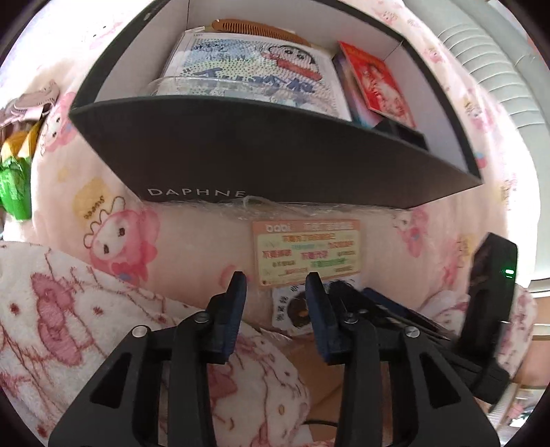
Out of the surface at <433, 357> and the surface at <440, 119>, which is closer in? Looks like the surface at <433, 357>.
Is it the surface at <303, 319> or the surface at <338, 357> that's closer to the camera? Looks like the surface at <338, 357>.
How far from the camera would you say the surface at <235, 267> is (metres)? Its depth is about 0.170 meters.
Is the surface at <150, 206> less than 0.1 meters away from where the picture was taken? No.
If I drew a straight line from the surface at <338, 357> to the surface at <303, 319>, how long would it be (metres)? Approximately 0.123 meters.
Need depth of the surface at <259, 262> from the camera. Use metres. About 0.177 meters.
